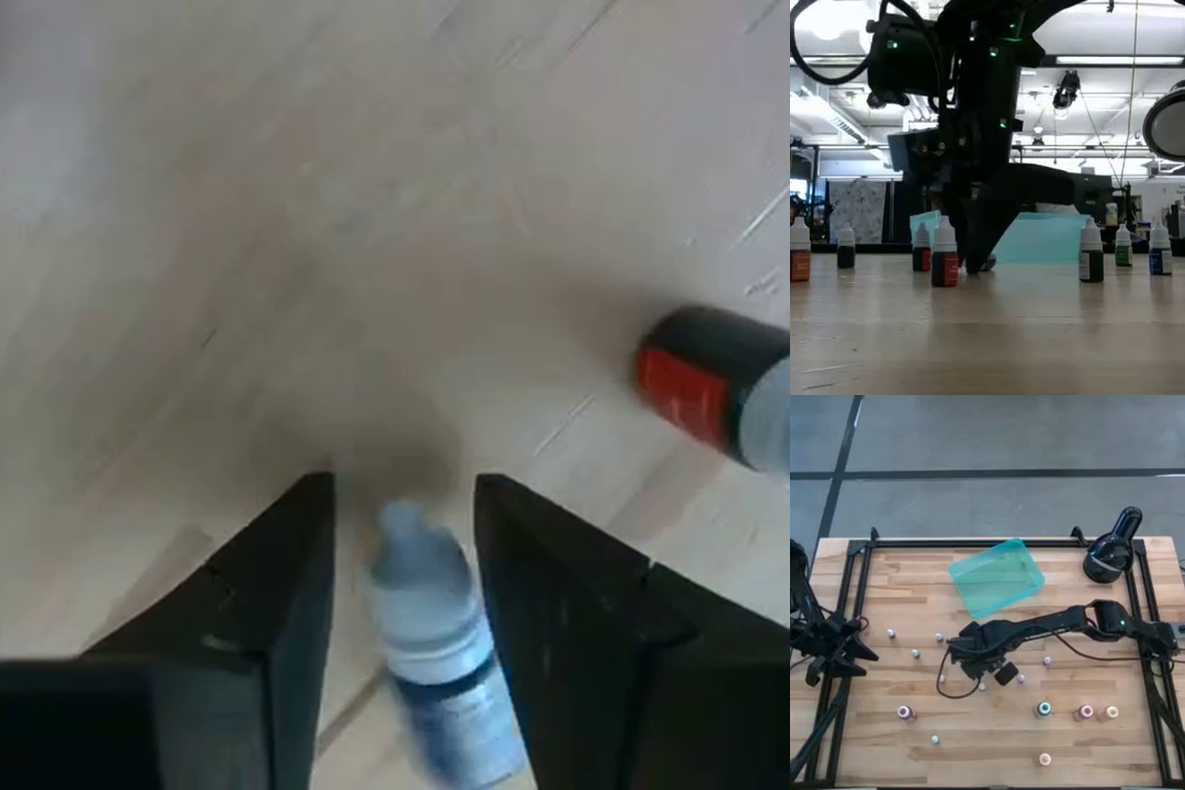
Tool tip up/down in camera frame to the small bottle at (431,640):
down
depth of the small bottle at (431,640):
11.1 cm
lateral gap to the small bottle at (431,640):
0.2 cm to the right
